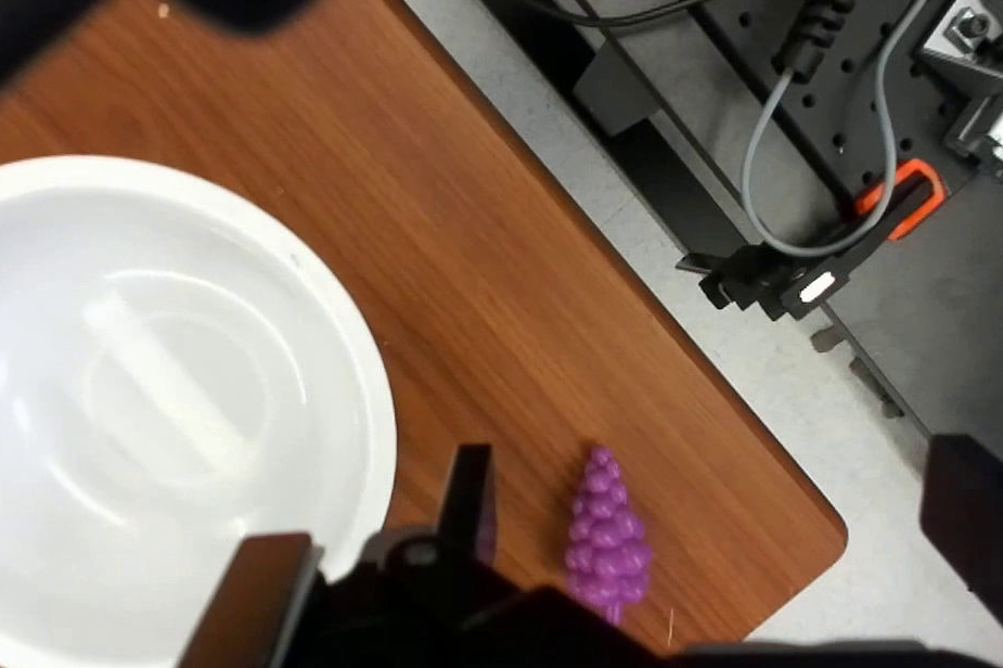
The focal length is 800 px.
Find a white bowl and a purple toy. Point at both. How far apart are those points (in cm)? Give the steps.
White bowl: pixel (138, 396), depth ≈ 35.8 cm
Purple toy: pixel (611, 553), depth ≈ 36.5 cm
Difference across the image ≈ 22.5 cm
Depth difference = 36.5 - 35.8 = 0.7 cm
Distance = √(difference across the image² + depth difference²) = √(22.5² + 0.7²) = 22.5 cm
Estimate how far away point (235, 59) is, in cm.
33.8
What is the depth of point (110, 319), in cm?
34.6
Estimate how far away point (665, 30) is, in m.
0.393
